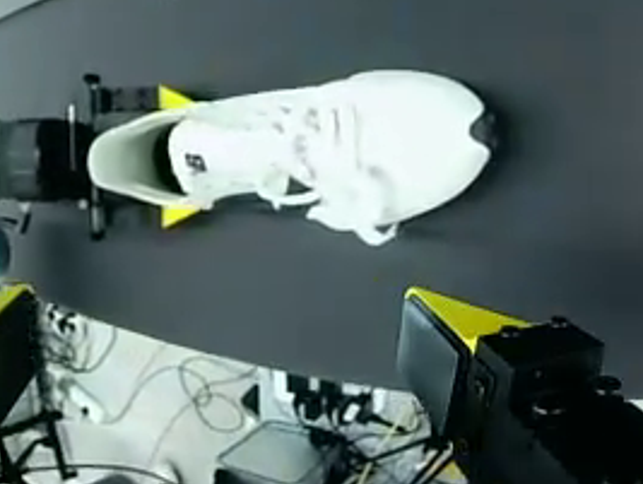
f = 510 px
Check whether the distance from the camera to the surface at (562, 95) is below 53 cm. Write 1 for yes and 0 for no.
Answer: 1
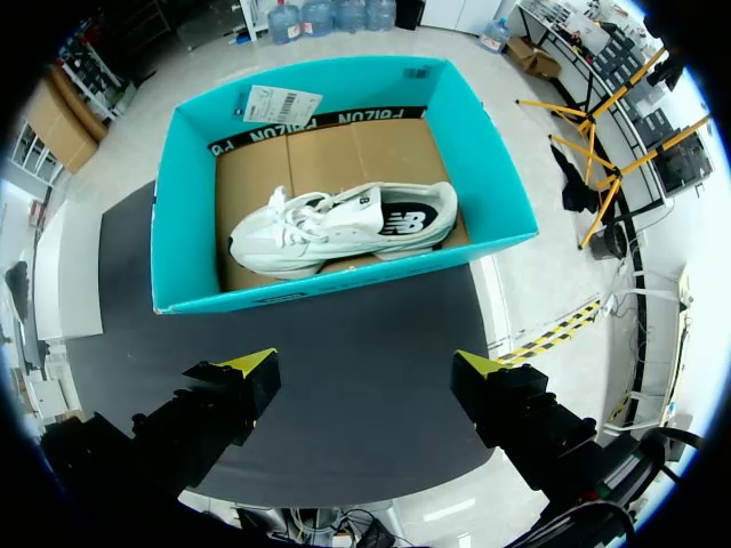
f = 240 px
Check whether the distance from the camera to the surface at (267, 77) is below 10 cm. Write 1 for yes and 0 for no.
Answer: 0
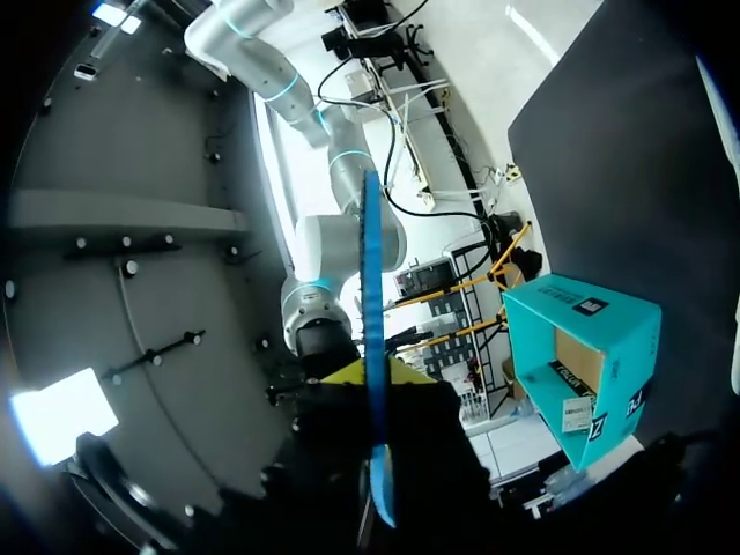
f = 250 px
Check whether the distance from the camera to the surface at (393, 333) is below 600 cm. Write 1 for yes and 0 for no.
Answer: 1
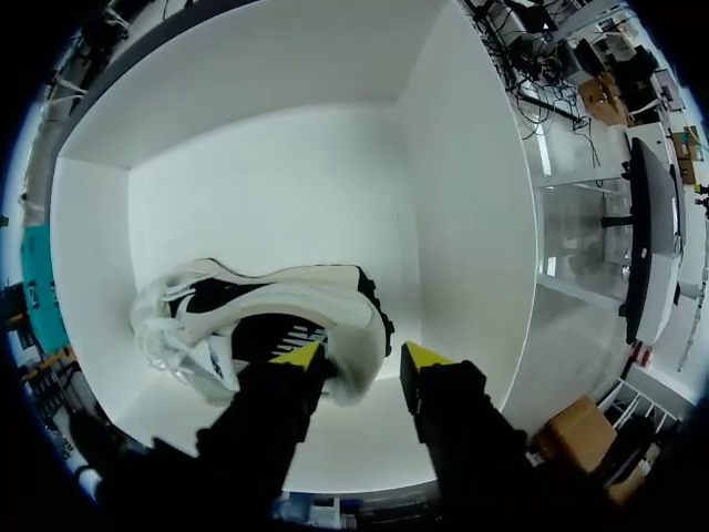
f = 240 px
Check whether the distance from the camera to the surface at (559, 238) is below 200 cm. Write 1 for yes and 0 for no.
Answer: 1
